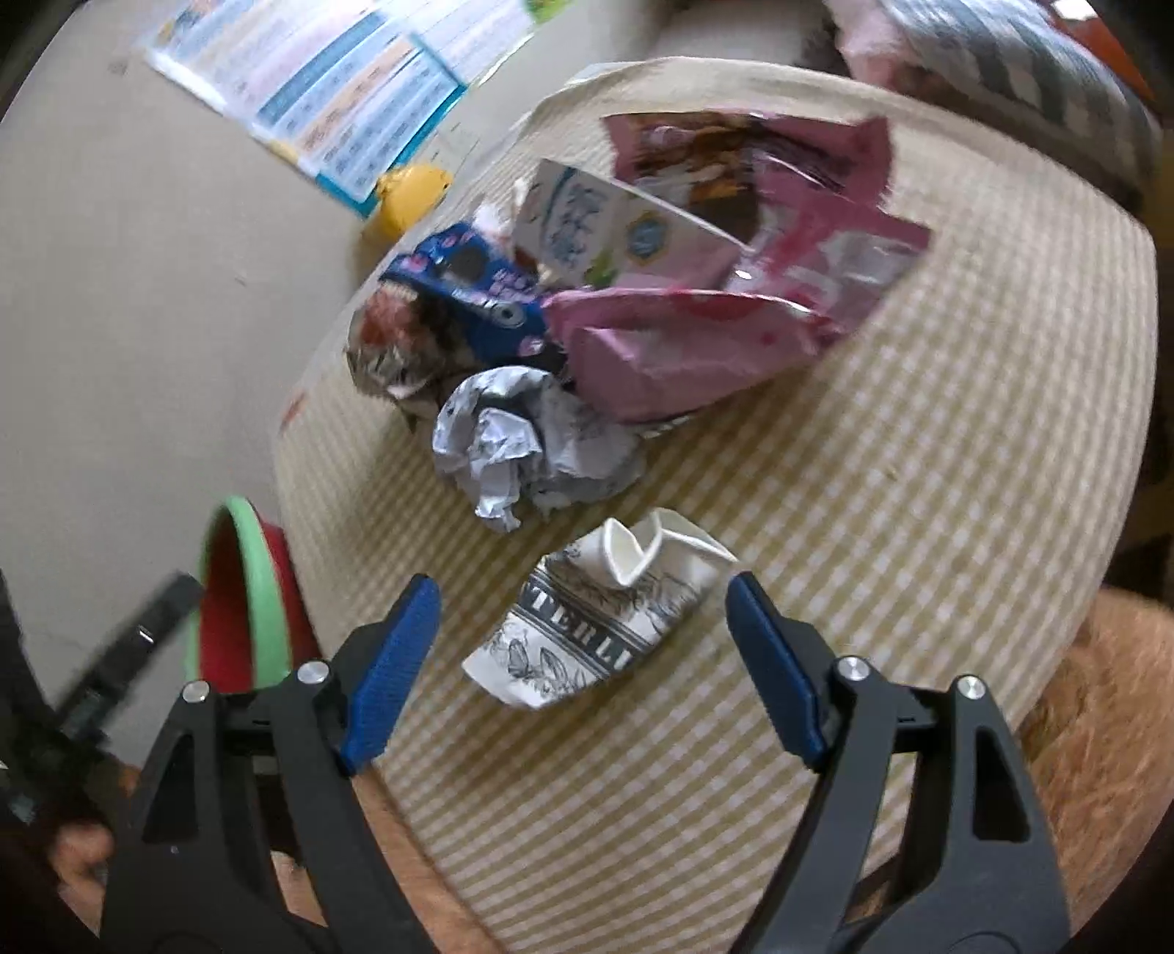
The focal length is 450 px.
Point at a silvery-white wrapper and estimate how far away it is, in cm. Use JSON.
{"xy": [511, 435], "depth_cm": 15.9}
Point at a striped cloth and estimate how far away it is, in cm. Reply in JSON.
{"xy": [923, 494], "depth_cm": 12.5}
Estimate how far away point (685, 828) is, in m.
0.123
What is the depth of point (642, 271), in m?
0.159
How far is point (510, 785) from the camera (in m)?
0.159
